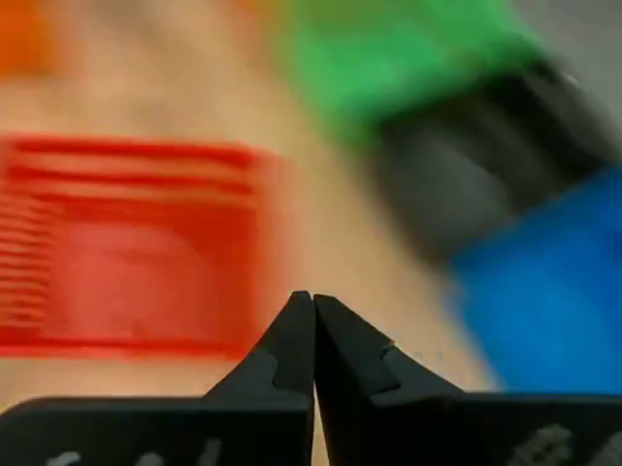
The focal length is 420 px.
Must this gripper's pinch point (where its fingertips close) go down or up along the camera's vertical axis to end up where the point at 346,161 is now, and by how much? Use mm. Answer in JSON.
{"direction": "up", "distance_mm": 71}

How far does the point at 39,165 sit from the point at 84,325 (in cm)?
11.0

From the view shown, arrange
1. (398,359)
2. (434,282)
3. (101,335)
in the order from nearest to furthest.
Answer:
(398,359) → (101,335) → (434,282)

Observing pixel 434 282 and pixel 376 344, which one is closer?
pixel 376 344

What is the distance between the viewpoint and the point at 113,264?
0.249m

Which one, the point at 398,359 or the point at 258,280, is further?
the point at 258,280

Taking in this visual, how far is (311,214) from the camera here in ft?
0.939

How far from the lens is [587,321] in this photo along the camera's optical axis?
0.288 m

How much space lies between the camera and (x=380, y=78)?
34.0 cm

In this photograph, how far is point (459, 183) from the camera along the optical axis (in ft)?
1.022

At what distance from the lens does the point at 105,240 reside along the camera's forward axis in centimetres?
25.3

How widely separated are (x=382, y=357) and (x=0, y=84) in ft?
1.100

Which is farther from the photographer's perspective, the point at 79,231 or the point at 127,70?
the point at 127,70

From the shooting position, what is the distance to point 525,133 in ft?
1.076

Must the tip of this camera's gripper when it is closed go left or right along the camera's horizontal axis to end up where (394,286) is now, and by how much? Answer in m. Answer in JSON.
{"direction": "right", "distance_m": 0.053}

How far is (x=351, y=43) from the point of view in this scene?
0.350 metres

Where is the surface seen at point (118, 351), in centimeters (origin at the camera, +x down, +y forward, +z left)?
(6.8, 23.2, 11.0)

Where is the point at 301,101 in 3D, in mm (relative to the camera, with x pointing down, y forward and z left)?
(-99, 318, 8)

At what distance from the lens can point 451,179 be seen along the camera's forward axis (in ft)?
1.021

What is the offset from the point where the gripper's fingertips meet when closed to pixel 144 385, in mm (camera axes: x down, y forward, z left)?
(67, 120, 96)

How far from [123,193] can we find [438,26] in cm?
28.3

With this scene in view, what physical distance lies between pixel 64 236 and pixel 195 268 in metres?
0.084

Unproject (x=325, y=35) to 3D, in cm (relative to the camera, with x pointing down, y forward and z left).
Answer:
(-16.2, 34.8, -1.2)

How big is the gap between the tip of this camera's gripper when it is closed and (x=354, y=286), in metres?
0.172

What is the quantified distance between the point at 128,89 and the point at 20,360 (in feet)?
0.635

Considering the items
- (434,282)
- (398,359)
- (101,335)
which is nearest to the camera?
(398,359)

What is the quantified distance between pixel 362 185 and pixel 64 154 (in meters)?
0.201
